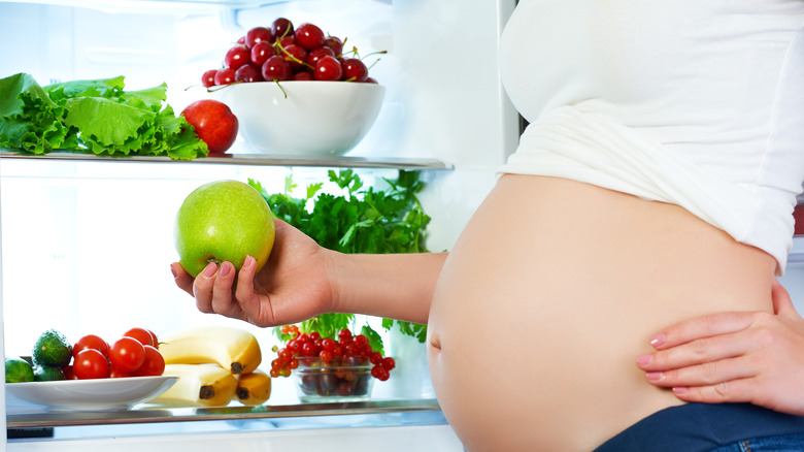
<question>What's farther from the viewpoint: the ripe banana at x=212, y=348 or the green apple at x=223, y=226? Tell me briefly.</question>
<answer>The ripe banana.</answer>
<question>What would you say the width of the white bowl of cherries at x=297, y=90 is? In meters, please. Tell me briefly.</question>
<answer>About 0.2 m.</answer>
<question>Does the ripe banana at x=212, y=348 fit in 0.02 m of space side to side?</question>
<answer>no</answer>
<question>Between the ripe banana at x=212, y=348 and the green apple at x=223, y=226, how far is it? In meters, please. Tell me briefly.</question>
<answer>approx 0.4 m</answer>
